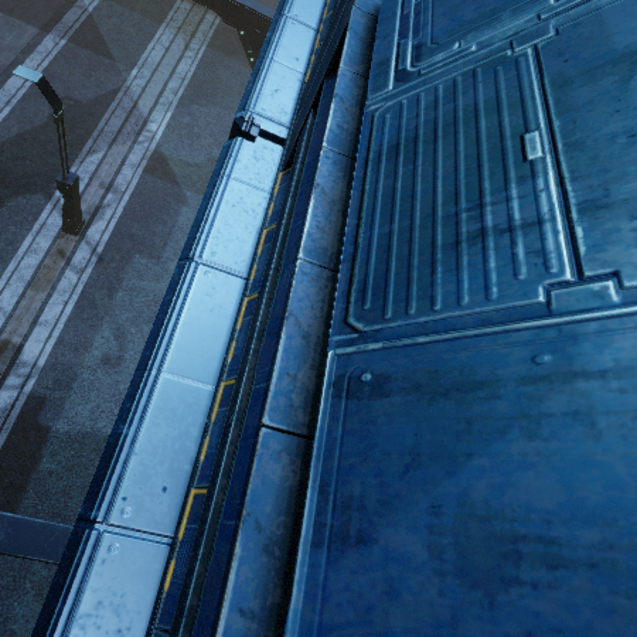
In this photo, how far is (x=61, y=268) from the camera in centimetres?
1451

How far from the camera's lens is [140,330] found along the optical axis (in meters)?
14.6

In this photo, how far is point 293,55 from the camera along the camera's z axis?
13.3ft

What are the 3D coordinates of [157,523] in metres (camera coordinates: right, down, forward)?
(-0.73, 0.93, 2.03)

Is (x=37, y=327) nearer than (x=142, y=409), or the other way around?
(x=142, y=409)

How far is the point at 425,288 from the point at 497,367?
26 cm

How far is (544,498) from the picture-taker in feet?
2.30

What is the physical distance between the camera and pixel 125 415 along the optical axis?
87.6 inches

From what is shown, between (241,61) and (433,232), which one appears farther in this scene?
(241,61)

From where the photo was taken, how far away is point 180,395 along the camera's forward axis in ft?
7.63

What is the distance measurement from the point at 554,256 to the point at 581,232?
7 centimetres

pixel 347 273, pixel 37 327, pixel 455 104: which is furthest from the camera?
pixel 37 327

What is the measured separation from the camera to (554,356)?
0.81 metres

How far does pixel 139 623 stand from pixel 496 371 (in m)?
1.87

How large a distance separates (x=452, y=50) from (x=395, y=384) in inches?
46.5

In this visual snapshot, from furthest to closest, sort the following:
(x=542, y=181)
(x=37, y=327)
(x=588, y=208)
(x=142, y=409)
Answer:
1. (x=37, y=327)
2. (x=142, y=409)
3. (x=542, y=181)
4. (x=588, y=208)

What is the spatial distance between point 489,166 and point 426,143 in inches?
9.4

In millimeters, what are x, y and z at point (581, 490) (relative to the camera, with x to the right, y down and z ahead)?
(387, 254, 683)

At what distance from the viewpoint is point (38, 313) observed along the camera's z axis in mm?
13656

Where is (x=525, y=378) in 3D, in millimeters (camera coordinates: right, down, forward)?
(364, 106, 810)

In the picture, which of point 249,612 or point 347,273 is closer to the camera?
point 249,612

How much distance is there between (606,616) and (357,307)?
0.71m

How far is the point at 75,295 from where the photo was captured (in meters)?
14.3
